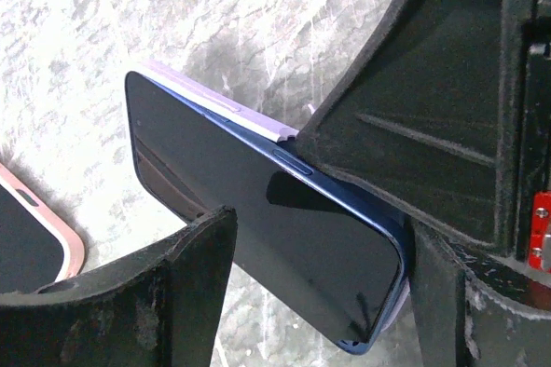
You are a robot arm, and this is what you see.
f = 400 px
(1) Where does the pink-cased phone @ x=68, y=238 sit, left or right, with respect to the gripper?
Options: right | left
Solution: left
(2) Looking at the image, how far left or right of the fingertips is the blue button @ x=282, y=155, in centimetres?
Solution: 1.3 cm left
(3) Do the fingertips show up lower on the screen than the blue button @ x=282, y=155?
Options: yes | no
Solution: yes
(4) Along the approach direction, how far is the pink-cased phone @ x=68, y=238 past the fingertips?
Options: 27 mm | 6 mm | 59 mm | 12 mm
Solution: 27 mm
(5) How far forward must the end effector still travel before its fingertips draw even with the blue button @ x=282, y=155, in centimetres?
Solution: 1.4 cm
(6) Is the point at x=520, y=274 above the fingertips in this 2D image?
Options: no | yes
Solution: no
